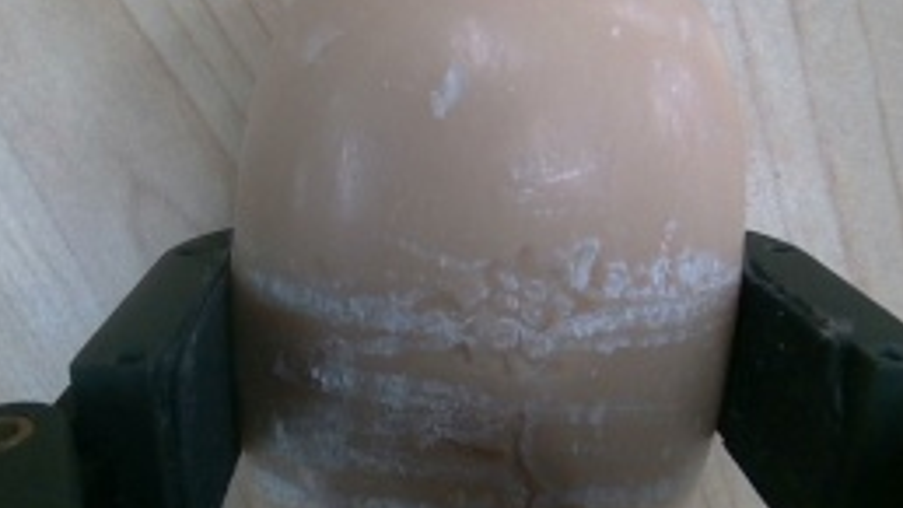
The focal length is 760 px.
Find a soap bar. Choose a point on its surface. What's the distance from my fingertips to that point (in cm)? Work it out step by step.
Where the fingertips would meet: at (492, 303), depth ≈ 11.2 cm
Soap bar: at (488, 215), depth ≈ 6.9 cm
Forward = object depth - fingertip depth = 6.9 - 11.2 = -4.3 cm
Right of the fingertips ≈ -0.4 cm
Down from the fingertips ≈ -1.0 cm
Straight-line distance = √(forward² + right² + down²) = √((-4.3)² + (-0.4)² + (-1.0)²) = 4.4 cm
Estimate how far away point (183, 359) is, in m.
0.07
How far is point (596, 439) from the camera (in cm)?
7.8
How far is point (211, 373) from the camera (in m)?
0.08
